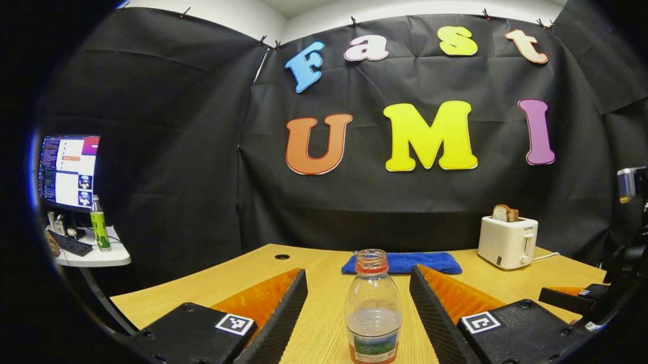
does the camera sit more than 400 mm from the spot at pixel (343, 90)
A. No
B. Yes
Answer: B.
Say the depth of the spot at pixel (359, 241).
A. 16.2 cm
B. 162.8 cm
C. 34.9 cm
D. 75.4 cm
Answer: D.
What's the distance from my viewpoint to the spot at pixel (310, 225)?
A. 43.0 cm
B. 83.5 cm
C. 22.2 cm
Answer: B.
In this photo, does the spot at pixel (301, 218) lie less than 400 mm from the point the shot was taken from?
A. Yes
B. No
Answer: B.
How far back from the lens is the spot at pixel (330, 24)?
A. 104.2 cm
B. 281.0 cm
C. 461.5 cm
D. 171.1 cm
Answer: A.
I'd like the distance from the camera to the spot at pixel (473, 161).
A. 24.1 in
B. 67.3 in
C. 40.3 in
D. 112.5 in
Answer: A.
